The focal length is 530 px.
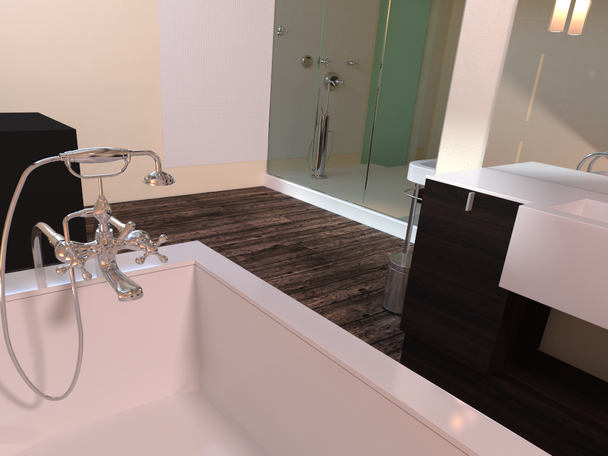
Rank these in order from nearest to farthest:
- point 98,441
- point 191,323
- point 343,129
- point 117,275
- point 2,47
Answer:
point 117,275
point 98,441
point 191,323
point 2,47
point 343,129

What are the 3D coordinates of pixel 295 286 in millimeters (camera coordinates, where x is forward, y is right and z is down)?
(2986, -45, 212)

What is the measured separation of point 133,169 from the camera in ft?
14.2

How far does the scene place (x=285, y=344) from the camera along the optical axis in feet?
3.99

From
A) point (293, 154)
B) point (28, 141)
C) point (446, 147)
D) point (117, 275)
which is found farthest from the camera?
point (293, 154)

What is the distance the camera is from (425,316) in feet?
6.67

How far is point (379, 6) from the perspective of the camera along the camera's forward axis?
374 cm

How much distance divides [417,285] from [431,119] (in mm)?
1867

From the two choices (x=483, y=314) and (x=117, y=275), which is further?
(x=483, y=314)

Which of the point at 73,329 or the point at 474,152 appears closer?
the point at 73,329

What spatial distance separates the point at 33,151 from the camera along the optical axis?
9.17 ft

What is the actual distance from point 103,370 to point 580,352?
1675 mm

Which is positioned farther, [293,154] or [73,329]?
[293,154]

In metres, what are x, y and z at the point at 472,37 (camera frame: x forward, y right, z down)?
(2.08, 0.66, -0.83)

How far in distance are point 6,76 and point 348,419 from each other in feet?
11.8

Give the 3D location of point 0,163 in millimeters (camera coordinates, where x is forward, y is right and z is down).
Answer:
(2718, -1566, -442)

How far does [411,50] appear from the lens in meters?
3.58

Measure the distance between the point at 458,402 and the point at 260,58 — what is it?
4.30m

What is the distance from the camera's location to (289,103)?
4.70 meters

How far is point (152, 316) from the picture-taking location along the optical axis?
1.47m

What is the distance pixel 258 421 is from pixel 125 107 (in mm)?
3418

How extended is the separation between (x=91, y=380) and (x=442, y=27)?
3.02m

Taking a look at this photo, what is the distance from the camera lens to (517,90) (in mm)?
1951
